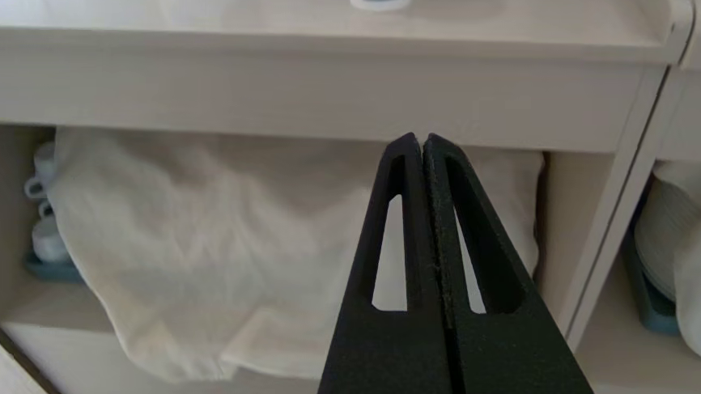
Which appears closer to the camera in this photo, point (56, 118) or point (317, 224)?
point (56, 118)

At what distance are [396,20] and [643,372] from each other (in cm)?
59.5

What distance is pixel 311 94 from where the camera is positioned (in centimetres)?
43.8

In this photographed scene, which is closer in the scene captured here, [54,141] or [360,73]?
[360,73]

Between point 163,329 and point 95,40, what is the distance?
0.484 m

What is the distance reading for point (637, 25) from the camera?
0.376 meters

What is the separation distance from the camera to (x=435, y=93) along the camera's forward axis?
1.370 feet

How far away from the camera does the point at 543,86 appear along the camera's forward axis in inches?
15.63

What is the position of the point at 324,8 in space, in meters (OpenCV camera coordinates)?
(-0.021, -0.154, 0.429)

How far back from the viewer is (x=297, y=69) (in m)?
0.422

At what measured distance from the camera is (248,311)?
0.788 metres

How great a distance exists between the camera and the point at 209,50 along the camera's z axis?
1.388ft

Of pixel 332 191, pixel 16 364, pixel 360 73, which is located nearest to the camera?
pixel 360 73

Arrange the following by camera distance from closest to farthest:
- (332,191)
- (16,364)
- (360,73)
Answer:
1. (360,73)
2. (332,191)
3. (16,364)

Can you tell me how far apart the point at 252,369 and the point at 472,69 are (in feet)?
1.799

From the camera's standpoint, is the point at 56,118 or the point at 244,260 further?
the point at 244,260

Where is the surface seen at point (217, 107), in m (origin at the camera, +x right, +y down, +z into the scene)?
(-0.116, -0.079, 0.467)

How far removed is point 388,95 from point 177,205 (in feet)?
1.427

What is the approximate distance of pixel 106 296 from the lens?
2.556ft

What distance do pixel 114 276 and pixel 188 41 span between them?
1.614ft

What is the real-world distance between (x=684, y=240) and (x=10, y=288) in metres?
0.969

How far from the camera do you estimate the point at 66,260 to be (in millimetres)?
854

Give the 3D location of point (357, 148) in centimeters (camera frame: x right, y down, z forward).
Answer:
(1.0, -6.7, 72.6)
